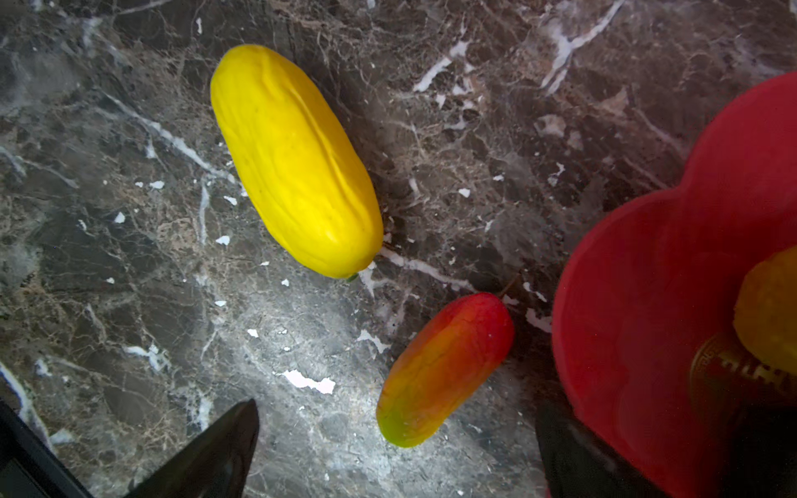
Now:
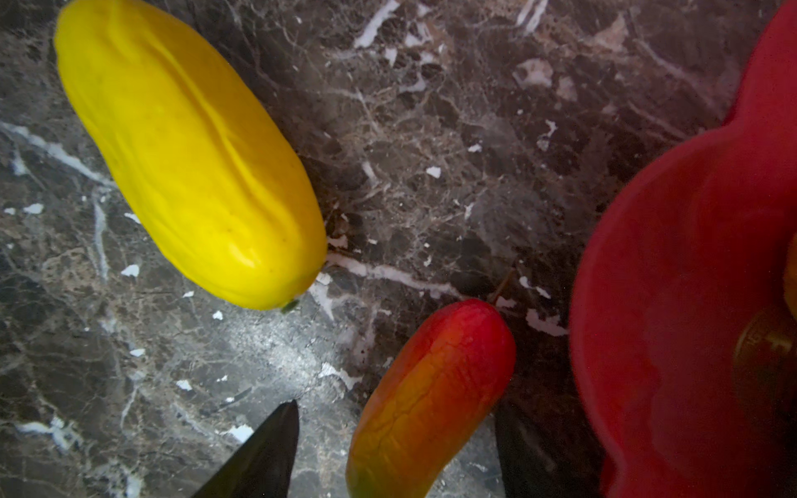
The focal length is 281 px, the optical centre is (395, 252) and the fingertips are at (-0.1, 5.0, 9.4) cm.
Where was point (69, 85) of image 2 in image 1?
[224, 107]
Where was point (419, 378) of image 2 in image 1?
[441, 342]
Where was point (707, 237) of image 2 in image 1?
[675, 268]
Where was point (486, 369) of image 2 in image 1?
[491, 342]
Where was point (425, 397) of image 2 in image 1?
[444, 355]
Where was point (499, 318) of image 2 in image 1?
[503, 308]
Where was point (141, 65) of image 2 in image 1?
[284, 103]
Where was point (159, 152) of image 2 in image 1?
[290, 161]
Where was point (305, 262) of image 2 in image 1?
[373, 246]
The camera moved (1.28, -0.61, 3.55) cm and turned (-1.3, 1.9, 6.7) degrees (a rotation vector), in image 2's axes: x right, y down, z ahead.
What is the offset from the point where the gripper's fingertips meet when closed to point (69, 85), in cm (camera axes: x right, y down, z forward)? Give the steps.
In image 1: (224, 107)
Lens distortion: small
Corrected for the turn = (224, 107) rotated by (1.3, -1.9, -6.7) degrees = (192, 118)
Parallax in x = 192 - 69 = 123 px
Pixels from centre = 192 - 395 = -203 px
Depth = (focal length * move right - pixels from centre * move ahead) / parallax = (281 * 1.28 - (-203) * 3.55) / 123 = (359.68 - (-720.65)) / 123 = 1080.33 / 123 = 8.8 cm
Right of the camera ~ -10.2 cm
Down from the camera ~ -4.9 cm
Offset = (right, down, depth) - fingertips = (-10.2, -4.9, 8.8) - (-0.1, 5.0, 9.4) = (-10.1, -9.9, -0.6) cm
Between the fingers? no
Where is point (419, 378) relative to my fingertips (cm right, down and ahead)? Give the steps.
In image 1: (441, 342)
Lens distortion: small
Corrected for the turn = (441, 342) rotated by (1.3, -1.9, -6.7) degrees = (441, 329)
Parallax in y = 329 - 378 = -49 px
Pixels from centre = 329 - 252 = 77 px
Depth = (focal length * move down - pixels from centre * move ahead) / parallax = (281 * (-0.61) - 77 * 3.55) / (-49) = (-171.41 - 273.35) / (-49) = -444.76 / (-49) = 9.1 cm
Right of the camera ~ 0.8 cm
Down from the camera ~ 3.8 cm
Offset = (right, down, depth) - fingertips = (0.8, 3.8, 9.1) - (-0.1, 5.0, 9.4) = (0.9, -1.2, -0.3) cm
Between the fingers? maybe
